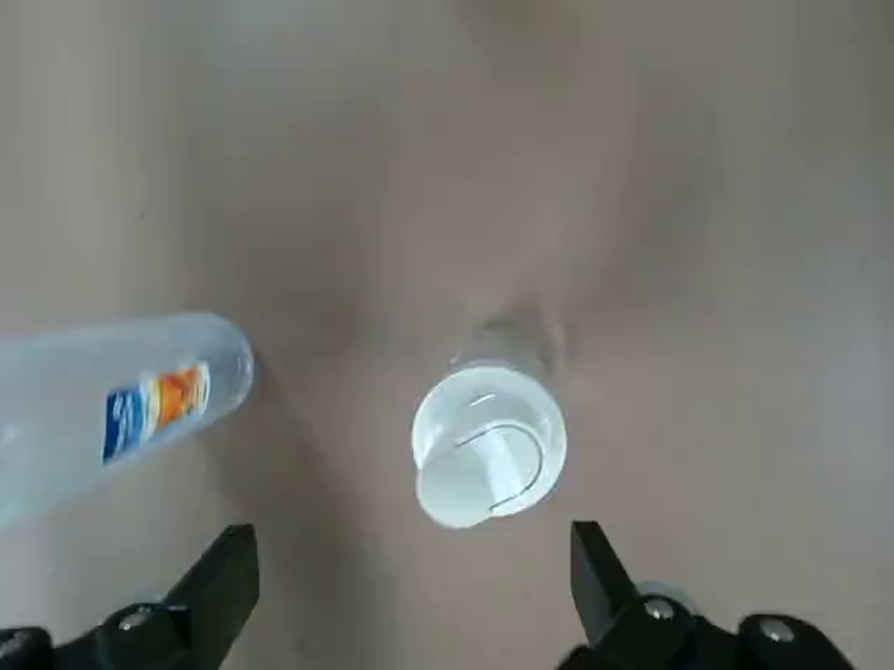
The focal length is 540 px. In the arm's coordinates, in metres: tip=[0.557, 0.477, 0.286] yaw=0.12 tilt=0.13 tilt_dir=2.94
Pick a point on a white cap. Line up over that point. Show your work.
White cap: at (489, 426)
Where the gripper would land: (430, 501)
Error right in the image ≈ 0.019 m
Error up in the image ≈ 0.024 m
Image right, in the arm's axes = (cos(yaw), sin(yaw)) = (cos(0.12), sin(0.12)) = (0.993, 0.120)
Image up, in the arm's axes = (-sin(yaw), cos(yaw)) = (-0.120, 0.993)
Move = error right × image right + error up × image up = 0.019 × (0.993, 0.120) + 0.024 × (-0.120, 0.993) = (0.016, 0.026) m
Target = tip + move = (0.557, 0.477) + (0.016, 0.026) = (0.573, 0.503) m
Distance to move = √(0.016² + 0.026²) = 0.031 m
Lined up before moving (within 0.02 m)? 0.031 ≥ 0.02, so no
